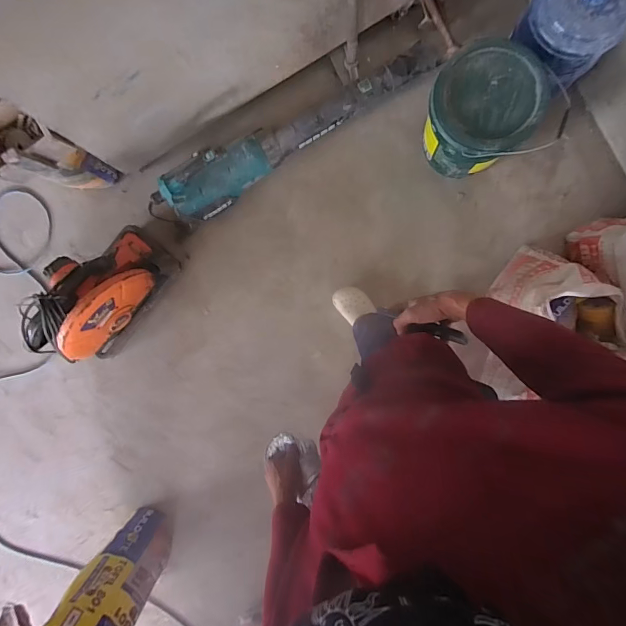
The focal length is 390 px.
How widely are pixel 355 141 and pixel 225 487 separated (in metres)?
1.356

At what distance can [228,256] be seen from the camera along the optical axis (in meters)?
1.432

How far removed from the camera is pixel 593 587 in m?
0.173

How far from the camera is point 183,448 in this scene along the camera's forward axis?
1496mm

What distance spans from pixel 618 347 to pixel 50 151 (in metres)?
1.671

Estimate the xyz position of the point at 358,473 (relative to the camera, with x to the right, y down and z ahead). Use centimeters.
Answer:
(4.0, 14.0, 34.3)

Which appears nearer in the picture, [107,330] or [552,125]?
[552,125]

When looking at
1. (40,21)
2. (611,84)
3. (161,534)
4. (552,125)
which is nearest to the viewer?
(40,21)

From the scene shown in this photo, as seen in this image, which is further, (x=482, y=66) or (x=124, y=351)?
(x=124, y=351)

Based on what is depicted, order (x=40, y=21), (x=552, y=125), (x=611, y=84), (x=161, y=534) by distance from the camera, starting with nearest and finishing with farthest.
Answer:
(x=40, y=21) < (x=552, y=125) < (x=611, y=84) < (x=161, y=534)

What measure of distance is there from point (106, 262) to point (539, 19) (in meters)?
1.390

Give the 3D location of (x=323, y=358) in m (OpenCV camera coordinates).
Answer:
(0.039, 0.168, 1.446)

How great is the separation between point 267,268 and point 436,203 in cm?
64.1

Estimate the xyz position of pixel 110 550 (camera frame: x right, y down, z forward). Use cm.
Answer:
(-65.5, 76.7, 127.1)

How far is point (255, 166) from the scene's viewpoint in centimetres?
133.1

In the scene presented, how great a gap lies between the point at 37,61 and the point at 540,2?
121.4 centimetres

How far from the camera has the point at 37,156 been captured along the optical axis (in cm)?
107.4

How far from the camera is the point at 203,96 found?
47.23 inches

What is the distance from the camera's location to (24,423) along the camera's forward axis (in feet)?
4.877

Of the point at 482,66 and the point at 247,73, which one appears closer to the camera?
the point at 482,66

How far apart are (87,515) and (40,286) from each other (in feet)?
2.952

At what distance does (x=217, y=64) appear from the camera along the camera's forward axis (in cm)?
111.0

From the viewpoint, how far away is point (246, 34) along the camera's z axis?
1.074 metres
